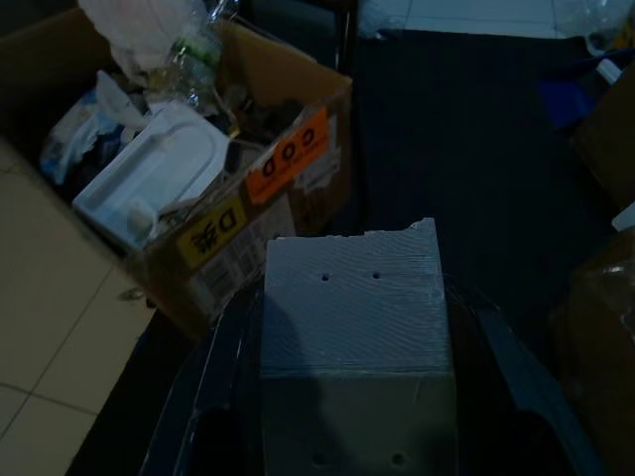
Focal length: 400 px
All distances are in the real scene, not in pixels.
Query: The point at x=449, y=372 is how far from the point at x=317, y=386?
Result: 2.7 cm
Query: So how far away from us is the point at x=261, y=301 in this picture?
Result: 9.4 cm
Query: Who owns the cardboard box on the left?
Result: I can't tell from the photo who owns the cardboard box.
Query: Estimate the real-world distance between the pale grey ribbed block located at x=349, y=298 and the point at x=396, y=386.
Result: 2.1 cm
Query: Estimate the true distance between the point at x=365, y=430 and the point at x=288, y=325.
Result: 2.7 cm
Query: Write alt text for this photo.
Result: A dim view from above of a grey block in front of an open cardboard box full of clutter.
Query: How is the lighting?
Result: Very dim, with deep shadows.
